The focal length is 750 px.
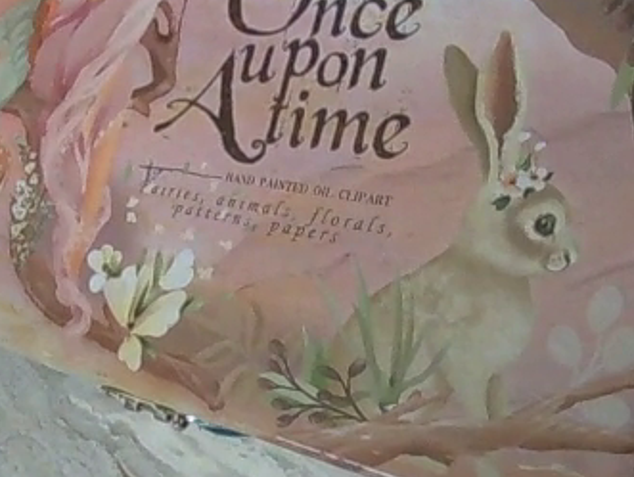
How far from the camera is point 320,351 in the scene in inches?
6.50

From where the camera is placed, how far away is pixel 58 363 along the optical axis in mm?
199

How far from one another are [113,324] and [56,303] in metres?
0.022

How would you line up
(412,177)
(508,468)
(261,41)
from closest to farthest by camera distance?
(508,468) < (412,177) < (261,41)

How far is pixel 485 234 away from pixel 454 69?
0.126 feet

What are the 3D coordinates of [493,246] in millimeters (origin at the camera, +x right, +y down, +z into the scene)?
(36, 2, 153)

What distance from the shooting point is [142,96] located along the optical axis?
0.684 ft

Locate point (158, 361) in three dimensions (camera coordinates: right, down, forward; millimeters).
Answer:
(-39, 31, 184)

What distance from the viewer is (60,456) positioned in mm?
300

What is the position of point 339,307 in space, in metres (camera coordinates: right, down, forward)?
(0.005, 0.015, 0.165)

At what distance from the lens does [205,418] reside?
17.3cm

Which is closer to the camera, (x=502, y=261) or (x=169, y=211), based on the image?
(x=502, y=261)

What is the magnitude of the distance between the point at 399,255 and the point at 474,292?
0.061 feet

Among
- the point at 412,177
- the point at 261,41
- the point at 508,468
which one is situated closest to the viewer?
the point at 508,468

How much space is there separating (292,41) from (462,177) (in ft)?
0.195

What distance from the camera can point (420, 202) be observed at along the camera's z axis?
16.3 centimetres

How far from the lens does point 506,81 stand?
0.160m

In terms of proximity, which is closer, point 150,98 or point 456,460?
point 456,460

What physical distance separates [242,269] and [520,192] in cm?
6.7

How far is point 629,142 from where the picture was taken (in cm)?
14.5

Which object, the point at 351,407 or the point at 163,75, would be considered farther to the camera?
the point at 163,75

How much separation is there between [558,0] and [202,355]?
0.367 ft

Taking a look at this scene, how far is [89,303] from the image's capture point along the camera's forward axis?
0.199m
